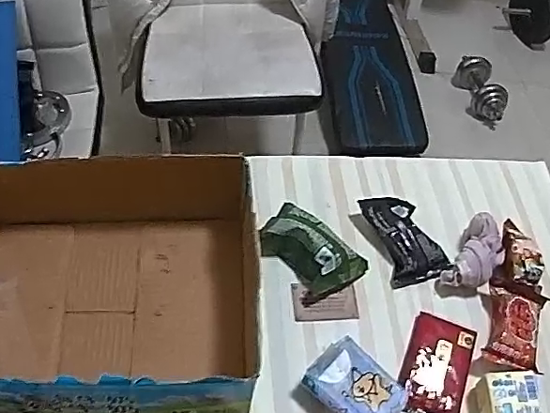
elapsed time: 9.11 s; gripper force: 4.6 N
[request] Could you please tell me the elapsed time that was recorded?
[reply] The elapsed time was 9.11 s.
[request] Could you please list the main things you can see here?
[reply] Cardboard box, assorted packets, bundled cloth, chair, dumbbell
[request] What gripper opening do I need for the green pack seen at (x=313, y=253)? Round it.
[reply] 7 centimetres.
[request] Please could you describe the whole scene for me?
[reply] An open, empty-looking cardboard box sits on the left of a pale striped surface, with green, black, red and blue packages and a bundled cloth to its right. Behind the surface are a white seat with dark edging and a black and blue padded bench. A metal dumbbell rests on the light floor in the background.
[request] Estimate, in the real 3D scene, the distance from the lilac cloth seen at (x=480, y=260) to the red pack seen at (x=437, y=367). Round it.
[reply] 14 centimetres.
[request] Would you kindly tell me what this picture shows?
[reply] It shows an open cardboard box beside several colourful packets and a bundled cloth on a striped surface.
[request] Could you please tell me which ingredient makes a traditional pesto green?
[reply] Fresh basil
